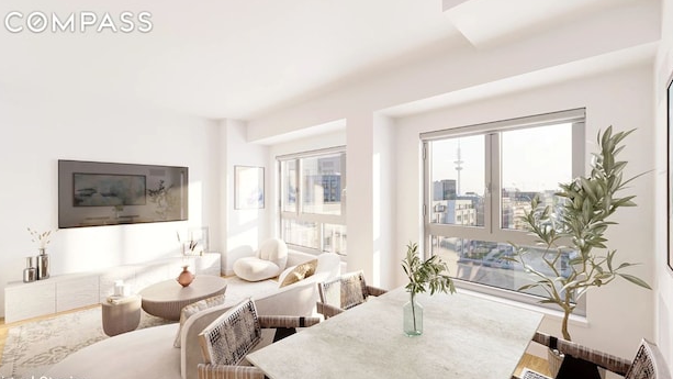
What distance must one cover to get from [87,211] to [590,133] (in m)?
5.58

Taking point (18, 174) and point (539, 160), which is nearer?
point (539, 160)

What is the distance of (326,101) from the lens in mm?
3927

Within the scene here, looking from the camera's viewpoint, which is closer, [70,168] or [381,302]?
[381,302]

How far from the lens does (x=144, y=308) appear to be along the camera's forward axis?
298cm

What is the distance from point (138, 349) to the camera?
200cm

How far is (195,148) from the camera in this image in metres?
5.17

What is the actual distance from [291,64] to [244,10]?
0.92 m

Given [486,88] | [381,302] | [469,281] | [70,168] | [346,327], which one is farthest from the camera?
[70,168]

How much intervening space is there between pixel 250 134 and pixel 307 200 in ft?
5.03

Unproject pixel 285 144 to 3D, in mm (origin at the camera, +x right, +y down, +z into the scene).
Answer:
(-888, -794, 5489)

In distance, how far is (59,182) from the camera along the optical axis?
3.98 m

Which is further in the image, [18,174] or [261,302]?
[18,174]

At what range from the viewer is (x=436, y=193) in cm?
346

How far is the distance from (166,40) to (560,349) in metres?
3.34

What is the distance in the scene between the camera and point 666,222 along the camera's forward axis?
4.99ft

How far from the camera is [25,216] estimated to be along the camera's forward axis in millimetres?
3780

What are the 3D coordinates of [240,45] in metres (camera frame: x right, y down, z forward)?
(-0.81, -1.21, 2.64)

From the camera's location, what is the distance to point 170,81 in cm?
350

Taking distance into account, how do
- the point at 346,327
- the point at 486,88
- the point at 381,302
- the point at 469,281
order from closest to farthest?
1. the point at 346,327
2. the point at 381,302
3. the point at 486,88
4. the point at 469,281

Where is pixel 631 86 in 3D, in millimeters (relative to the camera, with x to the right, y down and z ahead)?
(2087, -729, 2190)

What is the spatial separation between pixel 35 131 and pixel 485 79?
509 cm

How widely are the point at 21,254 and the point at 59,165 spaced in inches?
44.8
